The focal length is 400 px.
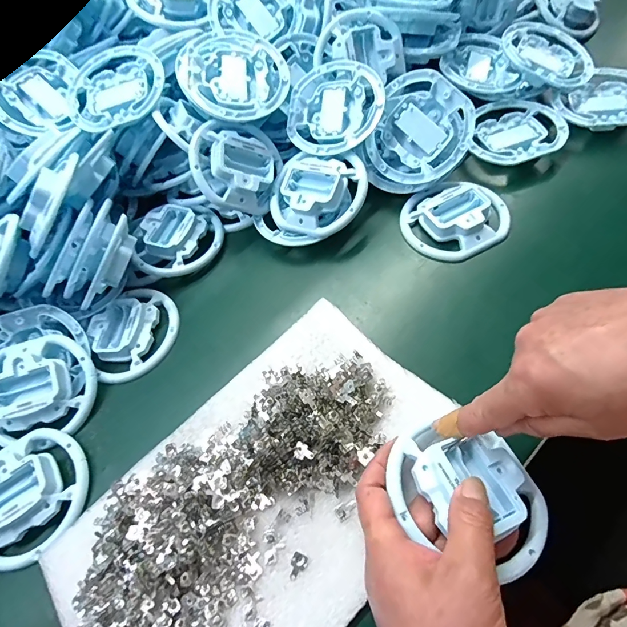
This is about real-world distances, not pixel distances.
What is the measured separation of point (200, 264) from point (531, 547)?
37.8cm

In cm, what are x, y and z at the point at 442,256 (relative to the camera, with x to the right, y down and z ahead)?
(12.7, -5.6, 39.5)

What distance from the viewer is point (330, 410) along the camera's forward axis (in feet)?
1.013

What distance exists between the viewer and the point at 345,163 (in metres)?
0.418

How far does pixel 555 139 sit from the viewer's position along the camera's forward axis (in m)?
0.433

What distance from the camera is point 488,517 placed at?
225mm

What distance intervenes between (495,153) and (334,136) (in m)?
0.177

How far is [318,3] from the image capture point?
45.6 centimetres

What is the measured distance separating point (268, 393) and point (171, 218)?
0.787 feet

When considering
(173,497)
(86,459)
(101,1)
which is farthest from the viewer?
(101,1)

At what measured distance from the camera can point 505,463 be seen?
10.47 inches

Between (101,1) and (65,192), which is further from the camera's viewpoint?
(101,1)

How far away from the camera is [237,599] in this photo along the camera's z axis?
0.269 meters

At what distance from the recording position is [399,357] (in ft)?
1.123

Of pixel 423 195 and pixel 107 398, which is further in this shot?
pixel 423 195

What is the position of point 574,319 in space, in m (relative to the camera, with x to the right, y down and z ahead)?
(0.141, 0.003, 0.218)

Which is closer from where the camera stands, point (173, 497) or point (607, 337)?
point (607, 337)

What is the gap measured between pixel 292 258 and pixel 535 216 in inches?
9.89

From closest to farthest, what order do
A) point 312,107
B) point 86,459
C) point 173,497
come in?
point 173,497, point 86,459, point 312,107

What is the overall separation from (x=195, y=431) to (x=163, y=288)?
17.8 cm

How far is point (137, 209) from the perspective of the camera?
1.622ft

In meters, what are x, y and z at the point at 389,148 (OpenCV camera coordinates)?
(0.081, -0.177, 0.431)

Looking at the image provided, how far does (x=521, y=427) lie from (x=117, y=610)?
28.3 centimetres
